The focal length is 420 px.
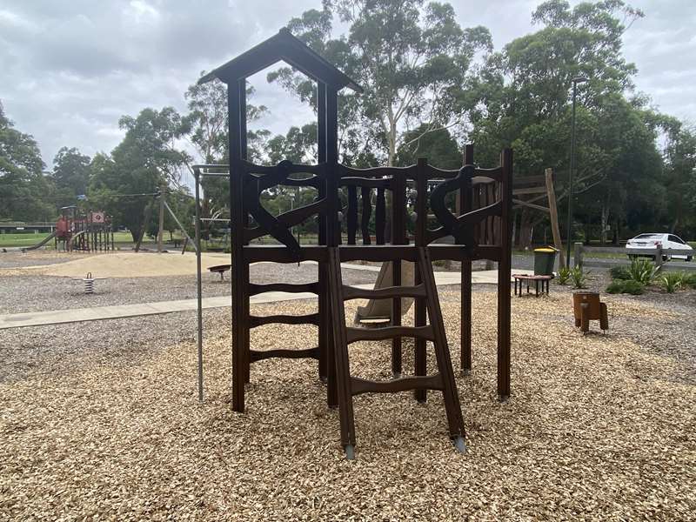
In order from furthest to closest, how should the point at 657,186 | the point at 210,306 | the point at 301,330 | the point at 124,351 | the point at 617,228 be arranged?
the point at 617,228
the point at 657,186
the point at 210,306
the point at 301,330
the point at 124,351

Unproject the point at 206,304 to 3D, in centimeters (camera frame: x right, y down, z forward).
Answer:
(-295, 90, 886)

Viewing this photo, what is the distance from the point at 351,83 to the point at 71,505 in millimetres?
3697

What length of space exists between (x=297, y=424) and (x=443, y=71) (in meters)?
25.8

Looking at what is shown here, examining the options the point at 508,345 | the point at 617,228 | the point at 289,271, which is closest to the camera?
the point at 508,345

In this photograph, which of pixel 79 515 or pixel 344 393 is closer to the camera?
pixel 79 515

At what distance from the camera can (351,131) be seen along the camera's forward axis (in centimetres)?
2936

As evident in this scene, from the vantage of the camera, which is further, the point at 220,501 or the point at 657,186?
the point at 657,186

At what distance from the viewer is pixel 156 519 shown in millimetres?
2217

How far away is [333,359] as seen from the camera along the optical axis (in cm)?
366

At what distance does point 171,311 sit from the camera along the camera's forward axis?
809 centimetres

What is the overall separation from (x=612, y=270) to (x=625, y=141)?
22030 mm

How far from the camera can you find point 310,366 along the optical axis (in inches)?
191

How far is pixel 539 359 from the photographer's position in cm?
503

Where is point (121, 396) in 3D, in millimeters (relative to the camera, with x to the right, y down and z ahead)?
(-2115, 1263, 3967)

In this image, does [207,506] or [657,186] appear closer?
[207,506]

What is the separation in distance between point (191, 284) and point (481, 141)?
21.5 m

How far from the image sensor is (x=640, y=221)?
43.0m

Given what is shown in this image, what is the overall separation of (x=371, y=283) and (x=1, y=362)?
8792mm

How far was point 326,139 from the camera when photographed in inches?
147

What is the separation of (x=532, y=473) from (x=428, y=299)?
4.35 ft

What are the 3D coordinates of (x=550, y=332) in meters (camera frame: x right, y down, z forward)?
(3.01, 1.07, 6.33)

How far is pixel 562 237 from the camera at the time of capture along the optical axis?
4303 cm
